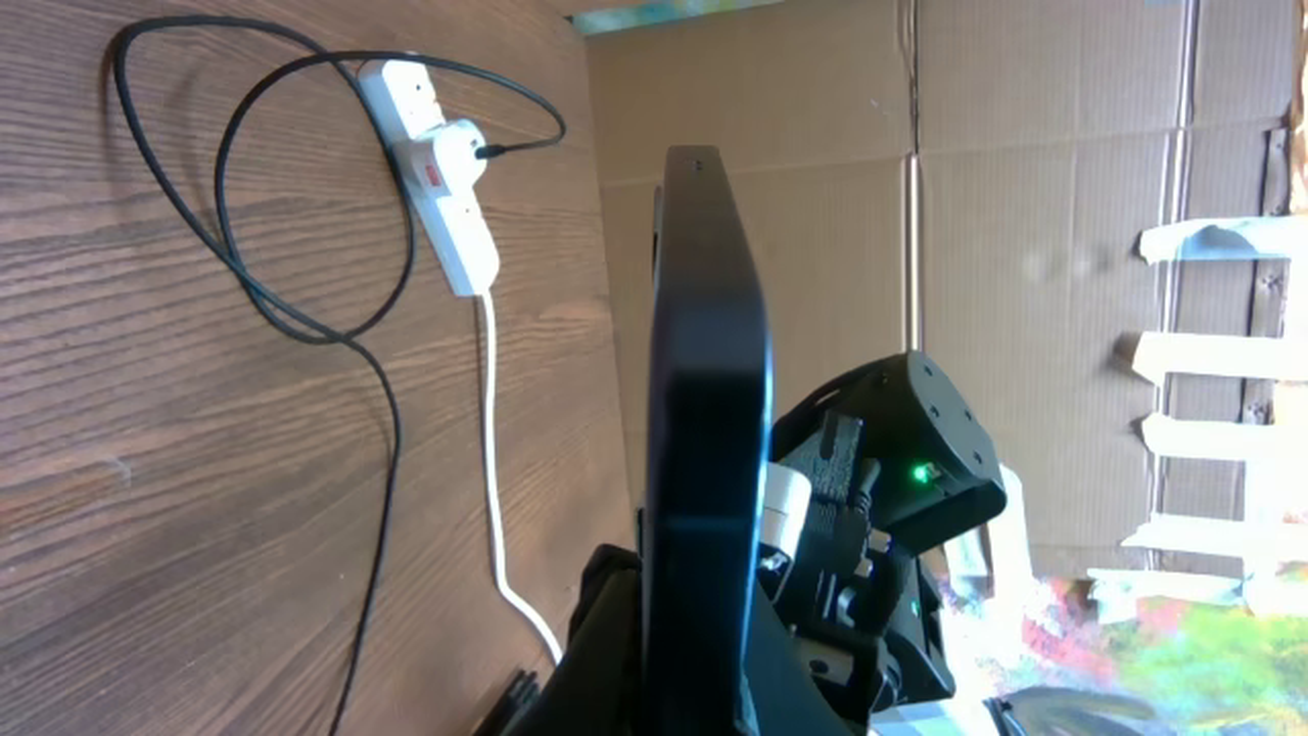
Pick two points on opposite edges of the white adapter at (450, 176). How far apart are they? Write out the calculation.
Physical span ≈ 19.7 cm
Opposite edges: (400, 62), (494, 277)
Span in pixels = √((494 - 400)² + (277 - 62)²) = 235 px
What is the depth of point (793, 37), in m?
0.875
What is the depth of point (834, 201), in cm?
90.6
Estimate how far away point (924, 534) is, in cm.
27.0
